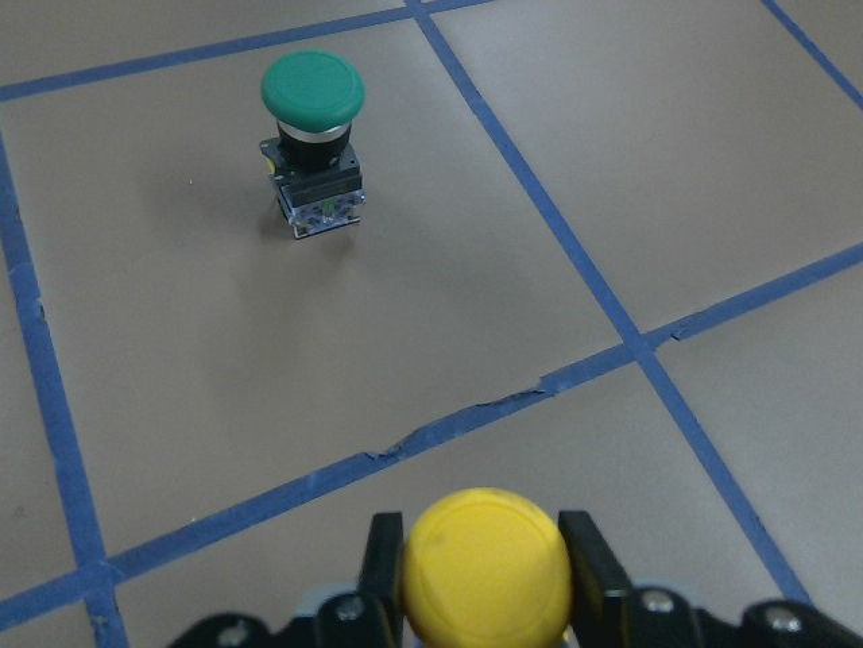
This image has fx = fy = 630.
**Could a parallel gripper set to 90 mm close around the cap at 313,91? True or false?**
true

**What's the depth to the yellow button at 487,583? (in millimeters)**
132 mm

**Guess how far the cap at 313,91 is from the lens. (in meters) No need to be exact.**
0.23 m

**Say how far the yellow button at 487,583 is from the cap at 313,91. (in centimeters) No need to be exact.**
18 cm

